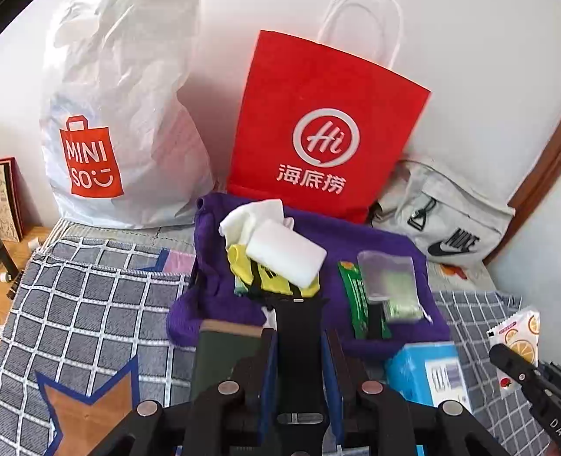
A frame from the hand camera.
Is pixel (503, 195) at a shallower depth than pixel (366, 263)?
No

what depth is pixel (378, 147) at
338 millimeters

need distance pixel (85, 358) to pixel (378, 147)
438 millimeters

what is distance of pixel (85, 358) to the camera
199 millimeters

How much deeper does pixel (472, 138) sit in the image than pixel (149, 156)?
200 millimeters

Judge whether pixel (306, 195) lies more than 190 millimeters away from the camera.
Yes

